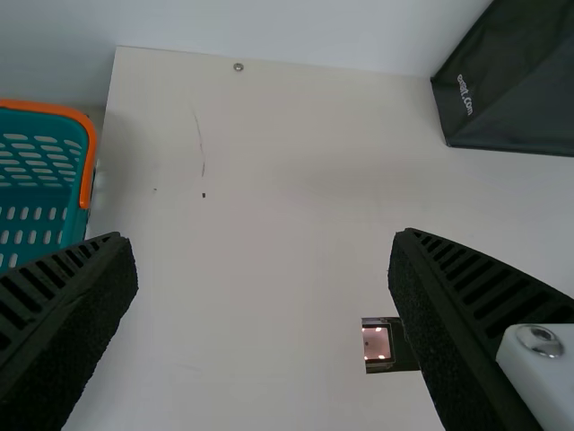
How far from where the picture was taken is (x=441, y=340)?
3.05 inches

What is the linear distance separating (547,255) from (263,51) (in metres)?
0.507

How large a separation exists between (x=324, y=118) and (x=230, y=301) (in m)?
0.288

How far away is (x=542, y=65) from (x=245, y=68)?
14.67 inches

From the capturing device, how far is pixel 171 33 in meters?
0.472

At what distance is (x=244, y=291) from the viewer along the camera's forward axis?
0.400 m

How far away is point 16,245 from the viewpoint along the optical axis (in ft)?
1.638

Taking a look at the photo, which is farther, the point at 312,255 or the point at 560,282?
the point at 560,282

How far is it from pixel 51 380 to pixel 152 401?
12.76 inches

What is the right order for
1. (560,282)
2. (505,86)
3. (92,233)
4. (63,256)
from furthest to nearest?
(560,282), (505,86), (92,233), (63,256)

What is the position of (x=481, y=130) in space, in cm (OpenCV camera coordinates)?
(28.4, -11.6, 50.8)

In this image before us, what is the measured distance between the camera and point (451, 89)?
535mm

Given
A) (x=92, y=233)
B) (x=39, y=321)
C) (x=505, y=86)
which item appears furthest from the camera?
(x=505, y=86)

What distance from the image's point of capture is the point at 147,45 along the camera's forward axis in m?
0.486

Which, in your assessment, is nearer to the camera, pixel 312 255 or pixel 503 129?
pixel 312 255

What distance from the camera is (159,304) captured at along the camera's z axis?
377 millimetres

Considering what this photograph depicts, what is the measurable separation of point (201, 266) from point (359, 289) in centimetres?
19.1

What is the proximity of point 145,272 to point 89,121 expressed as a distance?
0.176m

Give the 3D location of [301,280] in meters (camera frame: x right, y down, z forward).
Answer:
(0.017, 0.084, 0.417)

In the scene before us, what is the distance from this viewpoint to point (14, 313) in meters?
0.077

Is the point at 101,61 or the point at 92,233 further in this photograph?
the point at 101,61

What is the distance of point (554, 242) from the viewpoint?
509 mm

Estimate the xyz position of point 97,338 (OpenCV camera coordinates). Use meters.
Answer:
(-0.050, 0.034, 0.091)
